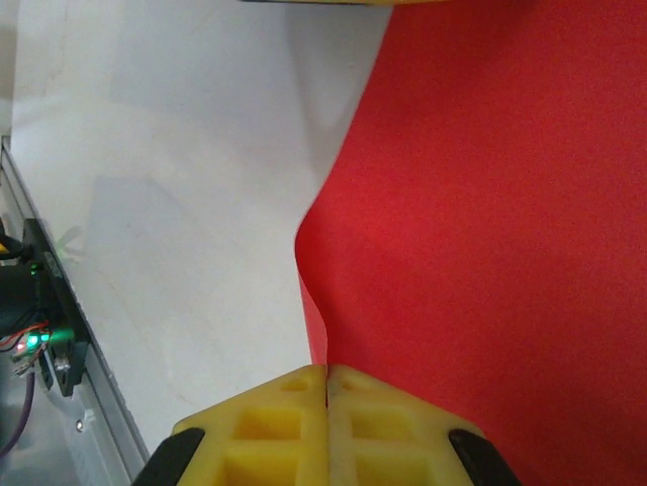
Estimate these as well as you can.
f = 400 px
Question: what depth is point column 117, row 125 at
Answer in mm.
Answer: 252 mm.

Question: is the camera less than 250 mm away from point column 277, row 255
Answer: Yes

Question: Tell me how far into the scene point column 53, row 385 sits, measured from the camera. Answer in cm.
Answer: About 38.0 cm from the camera.

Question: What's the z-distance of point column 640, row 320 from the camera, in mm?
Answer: Somewhere near 72 mm.

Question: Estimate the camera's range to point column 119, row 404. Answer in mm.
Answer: Looks like 263 mm.

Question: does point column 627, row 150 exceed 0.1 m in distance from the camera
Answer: No

